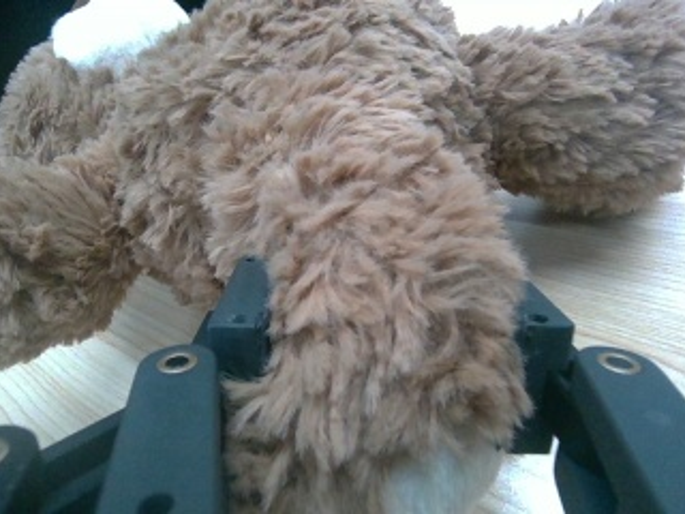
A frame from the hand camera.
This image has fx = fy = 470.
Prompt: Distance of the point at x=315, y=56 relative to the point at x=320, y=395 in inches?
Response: 2.7

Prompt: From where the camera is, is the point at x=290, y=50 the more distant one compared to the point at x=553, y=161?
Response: No.

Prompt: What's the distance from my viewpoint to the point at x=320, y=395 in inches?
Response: 2.6

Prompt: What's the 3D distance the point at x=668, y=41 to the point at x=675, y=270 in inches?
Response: 3.0

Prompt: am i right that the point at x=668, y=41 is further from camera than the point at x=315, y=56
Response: Yes.

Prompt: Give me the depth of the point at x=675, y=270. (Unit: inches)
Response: 6.5

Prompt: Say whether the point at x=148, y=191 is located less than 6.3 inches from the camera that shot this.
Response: Yes.

